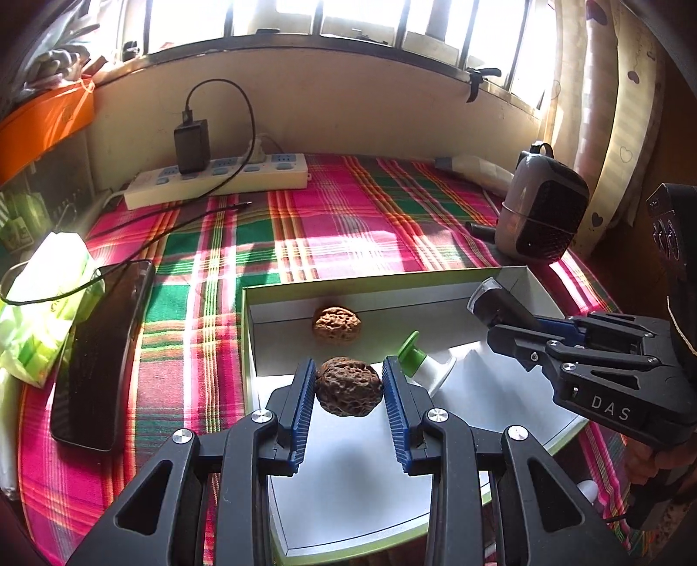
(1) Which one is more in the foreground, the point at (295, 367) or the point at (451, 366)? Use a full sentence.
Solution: Out of the point at (295, 367) and the point at (451, 366), closest to the camera is the point at (451, 366).
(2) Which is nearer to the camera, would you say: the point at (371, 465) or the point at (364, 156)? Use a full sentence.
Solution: In the depth comparison of the point at (371, 465) and the point at (364, 156), the closer one is the point at (371, 465).
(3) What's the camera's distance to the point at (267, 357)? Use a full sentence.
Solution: The camera is separated from the point at (267, 357) by 159mm.
